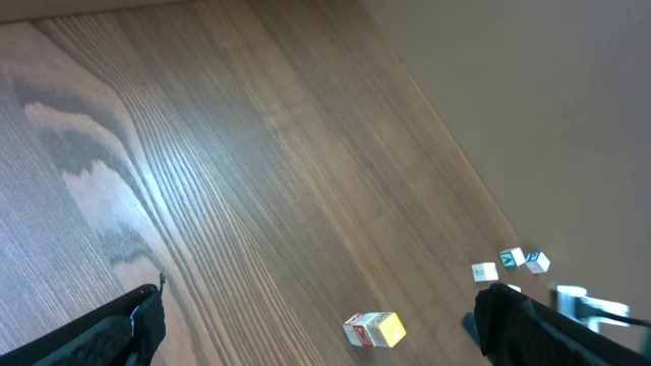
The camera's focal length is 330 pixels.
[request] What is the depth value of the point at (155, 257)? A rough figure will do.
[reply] ~15 inches.
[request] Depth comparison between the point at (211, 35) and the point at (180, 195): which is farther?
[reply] The point at (211, 35).
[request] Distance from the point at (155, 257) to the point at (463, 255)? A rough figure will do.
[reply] ~20 inches.
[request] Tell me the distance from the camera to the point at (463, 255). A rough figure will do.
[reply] ~24 inches.
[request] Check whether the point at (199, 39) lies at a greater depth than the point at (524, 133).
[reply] No.
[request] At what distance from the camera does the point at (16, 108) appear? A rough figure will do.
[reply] ~15 inches.
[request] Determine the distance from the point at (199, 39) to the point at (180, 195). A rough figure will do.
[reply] ~10 inches.
